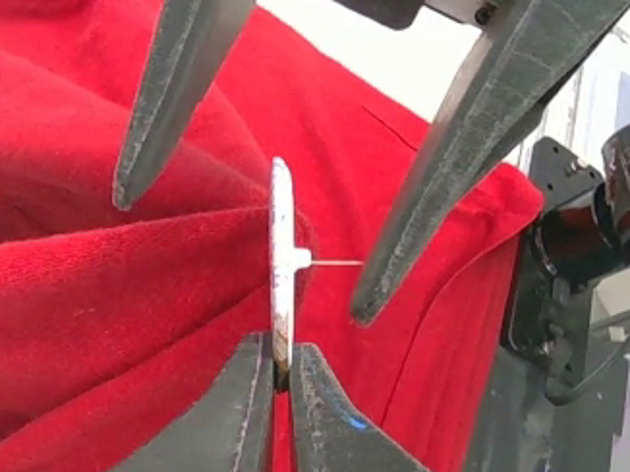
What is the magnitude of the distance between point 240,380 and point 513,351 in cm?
42.7

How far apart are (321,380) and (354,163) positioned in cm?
39.7

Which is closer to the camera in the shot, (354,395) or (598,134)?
(354,395)

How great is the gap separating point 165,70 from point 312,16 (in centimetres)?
43.2

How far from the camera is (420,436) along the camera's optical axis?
44.6cm

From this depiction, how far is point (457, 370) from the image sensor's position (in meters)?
0.478

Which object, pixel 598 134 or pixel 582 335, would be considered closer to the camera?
pixel 582 335

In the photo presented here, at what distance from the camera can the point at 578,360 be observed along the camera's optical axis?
53.4 centimetres

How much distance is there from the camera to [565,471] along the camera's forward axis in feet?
1.636

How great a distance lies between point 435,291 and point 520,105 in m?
0.368

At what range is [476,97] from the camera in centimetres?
13.6

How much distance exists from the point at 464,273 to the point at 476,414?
9.3cm

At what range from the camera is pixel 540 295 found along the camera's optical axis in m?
0.539

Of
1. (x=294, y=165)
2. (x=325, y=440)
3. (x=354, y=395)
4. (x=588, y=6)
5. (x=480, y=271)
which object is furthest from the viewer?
(x=480, y=271)

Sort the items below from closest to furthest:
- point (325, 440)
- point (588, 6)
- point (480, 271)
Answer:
point (325, 440) → point (588, 6) → point (480, 271)

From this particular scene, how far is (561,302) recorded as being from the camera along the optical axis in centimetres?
54.7

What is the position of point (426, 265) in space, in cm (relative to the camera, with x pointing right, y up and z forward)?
(7.3, -2.0, 50.2)

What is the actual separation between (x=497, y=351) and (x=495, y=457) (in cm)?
7.2

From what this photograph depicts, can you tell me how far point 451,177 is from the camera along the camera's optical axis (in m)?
0.139

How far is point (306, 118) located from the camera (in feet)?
1.632

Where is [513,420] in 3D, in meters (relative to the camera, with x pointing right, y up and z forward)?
(0.129, -0.121, 0.494)

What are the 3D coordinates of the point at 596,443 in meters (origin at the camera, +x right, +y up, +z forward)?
(0.194, -0.143, 0.523)

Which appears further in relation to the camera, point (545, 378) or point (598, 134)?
point (598, 134)
